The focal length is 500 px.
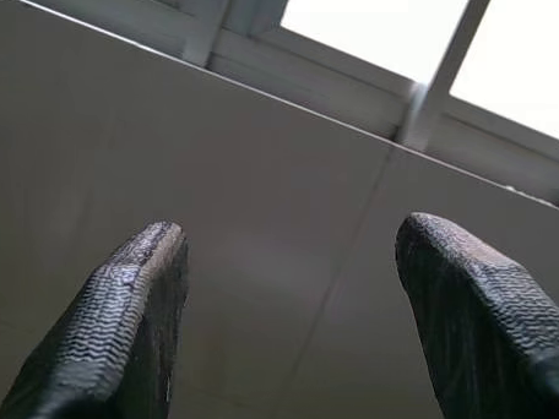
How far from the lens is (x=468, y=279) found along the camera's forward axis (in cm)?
7.5

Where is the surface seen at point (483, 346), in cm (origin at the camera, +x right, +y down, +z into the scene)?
(2.7, 1.8, 6.9)

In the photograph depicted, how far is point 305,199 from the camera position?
1.184 feet

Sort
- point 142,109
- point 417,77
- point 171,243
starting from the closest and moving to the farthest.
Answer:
point 171,243 < point 142,109 < point 417,77

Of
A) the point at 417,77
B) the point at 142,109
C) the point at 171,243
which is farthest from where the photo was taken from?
the point at 417,77

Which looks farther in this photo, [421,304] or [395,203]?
[395,203]

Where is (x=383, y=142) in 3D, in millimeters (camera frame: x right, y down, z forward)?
(73, -47, 356)

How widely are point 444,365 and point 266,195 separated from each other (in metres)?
0.28

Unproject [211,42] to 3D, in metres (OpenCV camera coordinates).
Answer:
(-0.054, -0.132, 0.388)

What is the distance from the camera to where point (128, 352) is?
0.06 meters

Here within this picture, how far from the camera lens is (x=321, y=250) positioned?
370 millimetres

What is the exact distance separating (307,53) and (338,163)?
0.12 metres

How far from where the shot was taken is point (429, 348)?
0.09 m

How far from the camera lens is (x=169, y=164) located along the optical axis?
0.35 metres

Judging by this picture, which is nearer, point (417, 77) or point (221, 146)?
point (221, 146)

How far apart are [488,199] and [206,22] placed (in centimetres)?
25.2

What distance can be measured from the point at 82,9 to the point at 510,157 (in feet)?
1.29

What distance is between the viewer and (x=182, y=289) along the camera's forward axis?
9.7 centimetres

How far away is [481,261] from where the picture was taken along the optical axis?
78 millimetres

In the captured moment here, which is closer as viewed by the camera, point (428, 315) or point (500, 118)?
point (428, 315)

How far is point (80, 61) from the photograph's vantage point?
0.33m

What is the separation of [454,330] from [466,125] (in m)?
0.40

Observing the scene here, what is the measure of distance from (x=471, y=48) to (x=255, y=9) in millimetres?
193
